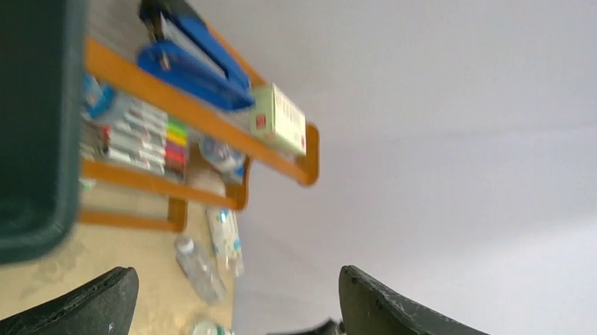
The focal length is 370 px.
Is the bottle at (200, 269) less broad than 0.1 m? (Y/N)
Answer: Y.
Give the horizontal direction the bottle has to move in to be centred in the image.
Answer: Right.
